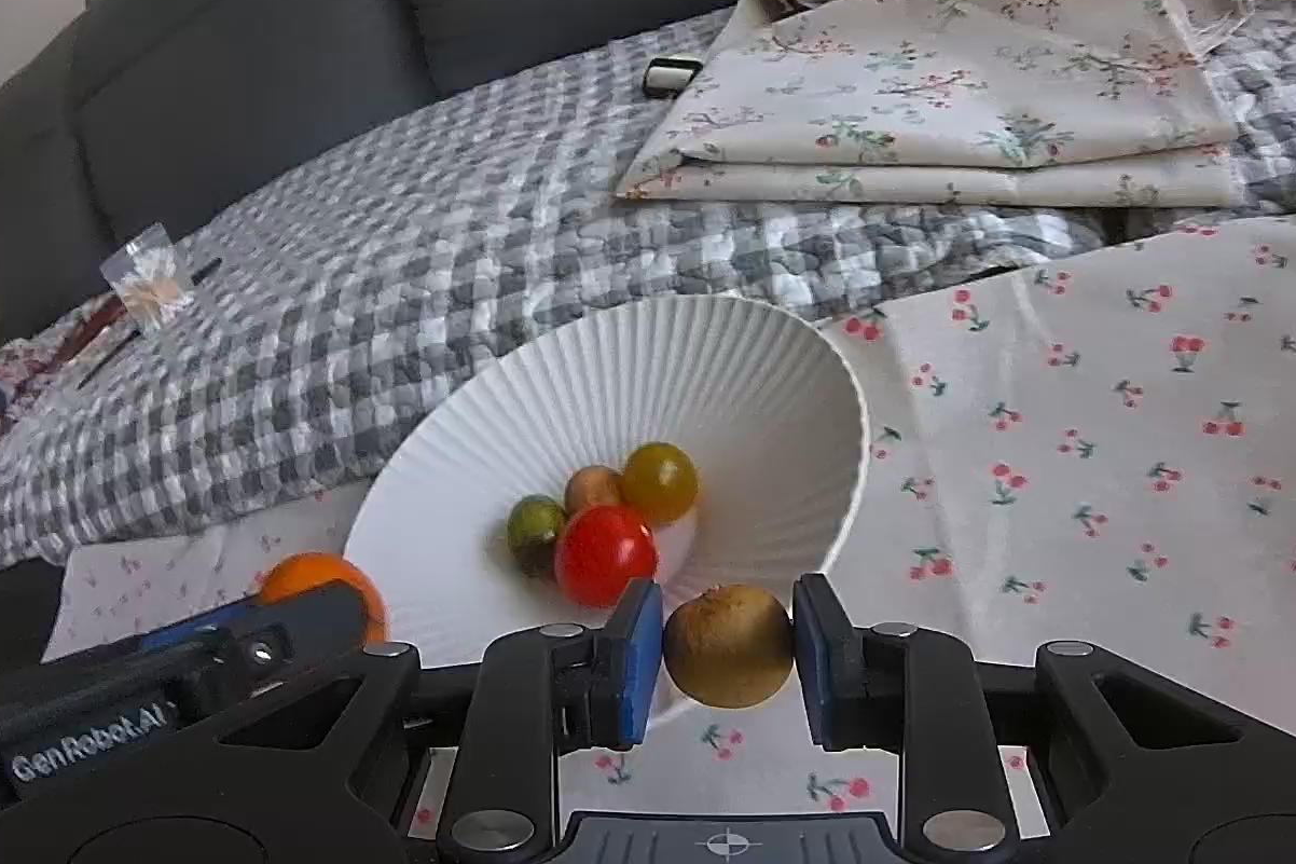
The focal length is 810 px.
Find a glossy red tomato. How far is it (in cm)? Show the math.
Position in the image: (606, 544)
Edges: (559, 584), (644, 523)
Apparent size = √((644 − 559)² + (584 − 523)²) = 105 px
Real size ≈ 3.8 cm
Distance = focal length × real size / apparent size = 810 × 3.8 / 105 = 29.3 cm
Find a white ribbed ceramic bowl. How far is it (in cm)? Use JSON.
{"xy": [738, 383], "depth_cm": 32.4}
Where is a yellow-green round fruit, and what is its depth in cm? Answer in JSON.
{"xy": [731, 636], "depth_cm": 12.3}
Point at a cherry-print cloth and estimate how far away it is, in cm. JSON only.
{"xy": [1204, 452], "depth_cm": 24.2}
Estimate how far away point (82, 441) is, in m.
0.463
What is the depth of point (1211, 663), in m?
0.195
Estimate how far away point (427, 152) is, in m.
0.658
